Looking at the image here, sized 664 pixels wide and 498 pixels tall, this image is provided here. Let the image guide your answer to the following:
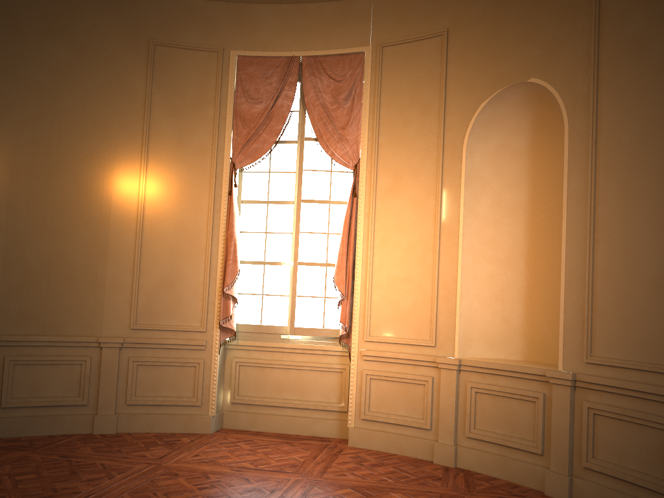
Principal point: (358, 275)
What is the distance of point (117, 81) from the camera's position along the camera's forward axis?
217 inches

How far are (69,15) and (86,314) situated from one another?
2779 millimetres

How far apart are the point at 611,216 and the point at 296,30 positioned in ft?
11.8

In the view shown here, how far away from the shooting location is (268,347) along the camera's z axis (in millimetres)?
5740

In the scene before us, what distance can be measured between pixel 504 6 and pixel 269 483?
4.20 metres

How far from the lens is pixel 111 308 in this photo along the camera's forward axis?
5.41 metres

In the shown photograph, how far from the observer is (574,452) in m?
4.02

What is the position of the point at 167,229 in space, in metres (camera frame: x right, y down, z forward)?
(-1.85, -0.44, 5.57)

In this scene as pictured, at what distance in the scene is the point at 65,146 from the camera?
5307 millimetres

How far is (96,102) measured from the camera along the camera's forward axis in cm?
543

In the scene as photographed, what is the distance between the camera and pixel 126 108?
552 centimetres

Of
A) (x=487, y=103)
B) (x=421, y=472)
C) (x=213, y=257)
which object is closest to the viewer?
(x=421, y=472)

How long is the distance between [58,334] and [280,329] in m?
2.02

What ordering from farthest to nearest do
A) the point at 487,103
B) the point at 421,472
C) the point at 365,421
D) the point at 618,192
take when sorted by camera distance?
the point at 365,421 > the point at 487,103 > the point at 421,472 > the point at 618,192

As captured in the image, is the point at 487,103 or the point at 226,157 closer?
the point at 487,103

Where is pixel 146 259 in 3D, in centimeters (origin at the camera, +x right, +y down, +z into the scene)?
(-204, -15, 552)

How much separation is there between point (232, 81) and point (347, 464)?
3.80 metres

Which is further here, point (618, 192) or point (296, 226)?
point (296, 226)

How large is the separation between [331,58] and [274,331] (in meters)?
2.75

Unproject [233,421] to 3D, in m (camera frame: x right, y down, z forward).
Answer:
(-1.25, 1.45, 5.74)

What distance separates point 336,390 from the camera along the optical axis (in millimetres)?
5620

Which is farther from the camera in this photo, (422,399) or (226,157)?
(226,157)

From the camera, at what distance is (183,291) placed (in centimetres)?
557
